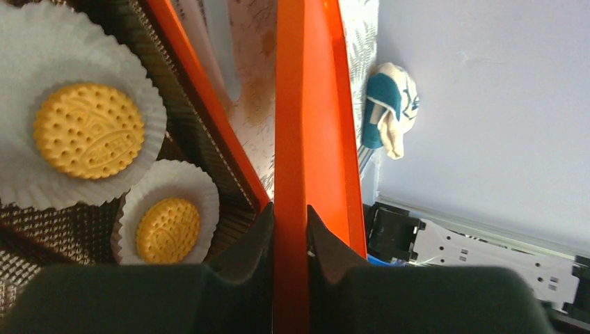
1. Can you tell if pixel x=496, y=213 is closer to the camera than the cookies at pixel x=89, y=130?
No
2. Distance of pixel x=1, y=177 from camera < 20 centimetres?
Yes
3. the depth at pixel x=77, y=62? Round it. Don't use digits.
Fourteen centimetres
